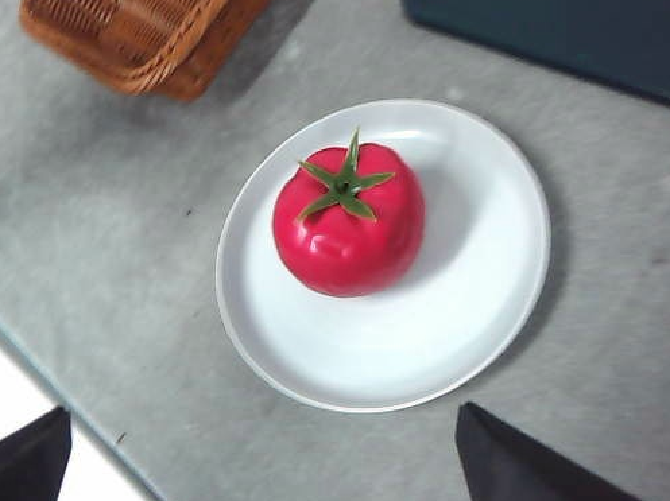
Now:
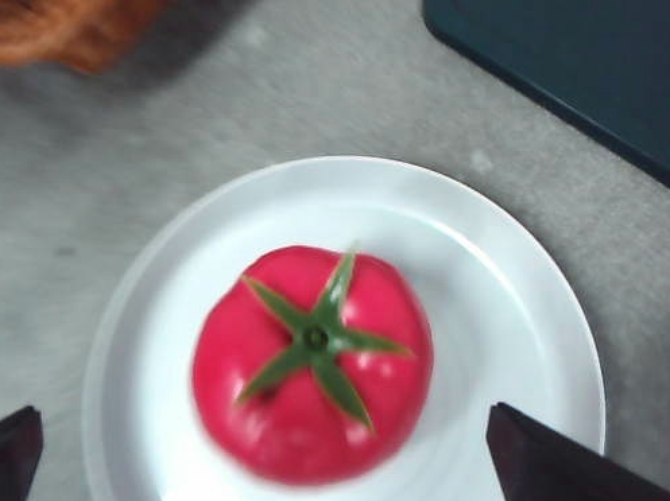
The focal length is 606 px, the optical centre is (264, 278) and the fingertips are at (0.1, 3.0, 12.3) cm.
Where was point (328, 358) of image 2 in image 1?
[350, 195]
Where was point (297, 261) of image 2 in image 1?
[328, 152]
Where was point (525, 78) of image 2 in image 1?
[477, 33]
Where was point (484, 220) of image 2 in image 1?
[458, 126]
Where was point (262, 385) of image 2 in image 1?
[310, 212]
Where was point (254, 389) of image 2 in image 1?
[305, 215]
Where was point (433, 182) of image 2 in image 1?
[419, 108]
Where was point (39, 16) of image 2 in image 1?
[153, 58]
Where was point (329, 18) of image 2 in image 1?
[342, 29]
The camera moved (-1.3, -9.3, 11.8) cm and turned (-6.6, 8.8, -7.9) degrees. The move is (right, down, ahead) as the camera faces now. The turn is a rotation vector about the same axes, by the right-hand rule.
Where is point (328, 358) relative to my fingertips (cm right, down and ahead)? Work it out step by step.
Match in image 1: (350, 195)
Lens distortion: small
With the camera's turn undone = (350, 195) rotated by (6.6, -8.8, 7.9) degrees = (273, 130)
Parallax in y = 130 - 358 = -228 px
Pixels from centre = 130 - 278 = -148 px
Depth = (focal length * move down - pixels from centre * move ahead) / parallax = (606 * (-9.3) - (-148) * 11.8) / (-228) = (-5635.8 - (-1746.4)) / (-228) = -3889.4 / (-228) = 17.1 cm
Right of the camera = (x - centre x) * depth / focal length = (328 - 264) * 17.1 / 606 = 1.8 cm
Down from the camera = (y - centre y) * depth / focal length = (358 - 278) * 17.1 / 606 = 2.3 cm
From the fingertips = (right, down, depth) - fingertips = (1.8, 2.3, 17.1) - (0.1, 3.0, 12.3) = (1.7, -0.7, 4.8) cm
Would the fingertips close on that exact spot? no
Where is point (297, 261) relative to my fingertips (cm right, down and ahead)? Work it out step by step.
Match in image 1: (328, 152)
Lens distortion: small
With the camera's turn undone = (328, 152) rotated by (6.6, -8.8, 7.9) degrees = (257, 82)
Parallax in y = 82 - 261 = -179 px
Pixels from centre = 82 - 278 = -196 px
Depth = (focal length * move down - pixels from centre * move ahead) / parallax = (606 * (-9.3) - (-196) * 11.8) / (-179) = (-5635.8 - (-2312.8)) / (-179) = -3323 / (-179) = 18.6 cm
Right of the camera = (x - centre x) * depth / focal length = (297 - 264) * 18.6 / 606 = 1.0 cm
Down from the camera = (y - centre y) * depth / focal length = (261 - 278) * 18.6 / 606 = -0.5 cm
From the fingertips = (right, down, depth) - fingertips = (1.0, -0.5, 18.6) - (0.1, 3.0, 12.3) = (0.9, -3.5, 6.3) cm
Would the fingertips close on that exact spot? no
